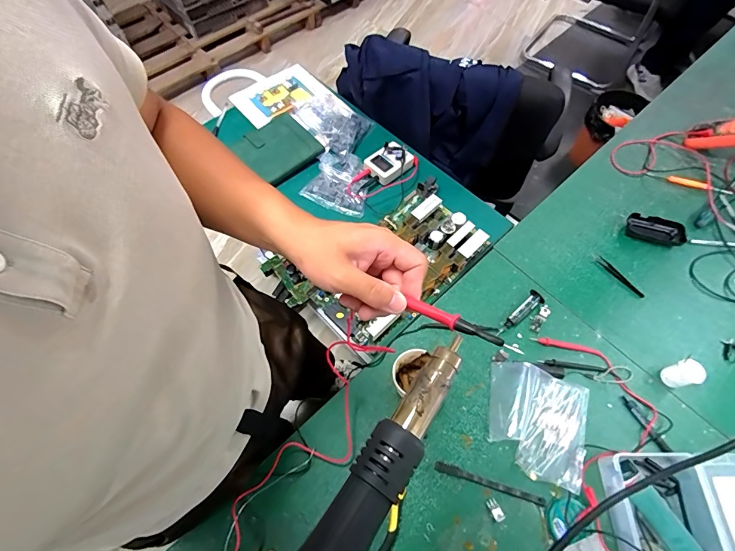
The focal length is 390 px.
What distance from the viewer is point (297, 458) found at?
2.023 ft

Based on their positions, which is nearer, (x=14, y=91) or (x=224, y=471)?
(x=14, y=91)

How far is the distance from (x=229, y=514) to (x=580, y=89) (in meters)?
2.45

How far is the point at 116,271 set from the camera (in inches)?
9.49

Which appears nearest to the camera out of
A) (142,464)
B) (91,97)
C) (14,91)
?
(14,91)

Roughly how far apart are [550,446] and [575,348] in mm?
180

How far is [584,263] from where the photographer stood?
78.2 cm

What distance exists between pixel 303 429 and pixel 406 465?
0.43 metres

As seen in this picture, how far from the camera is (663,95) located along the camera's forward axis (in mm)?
1035

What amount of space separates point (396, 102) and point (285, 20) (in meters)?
1.83

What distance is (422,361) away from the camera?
647 millimetres

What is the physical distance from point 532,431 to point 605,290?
1.046 feet

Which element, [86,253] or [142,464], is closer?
[86,253]

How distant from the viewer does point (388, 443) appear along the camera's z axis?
250 mm

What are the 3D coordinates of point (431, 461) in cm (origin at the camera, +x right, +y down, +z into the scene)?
(10.0, 29.0, 61.6)

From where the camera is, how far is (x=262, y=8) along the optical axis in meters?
2.25

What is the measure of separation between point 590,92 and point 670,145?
1.41 meters

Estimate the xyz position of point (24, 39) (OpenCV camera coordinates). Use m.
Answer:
(-0.176, -0.122, 0.202)

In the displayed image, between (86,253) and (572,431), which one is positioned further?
(572,431)

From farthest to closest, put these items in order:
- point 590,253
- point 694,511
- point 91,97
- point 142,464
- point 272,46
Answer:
1. point 272,46
2. point 590,253
3. point 694,511
4. point 142,464
5. point 91,97

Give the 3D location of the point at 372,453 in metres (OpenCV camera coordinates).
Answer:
(0.003, 0.112, 0.248)

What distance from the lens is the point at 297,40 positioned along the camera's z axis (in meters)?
2.29

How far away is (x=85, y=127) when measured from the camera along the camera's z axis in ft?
0.73
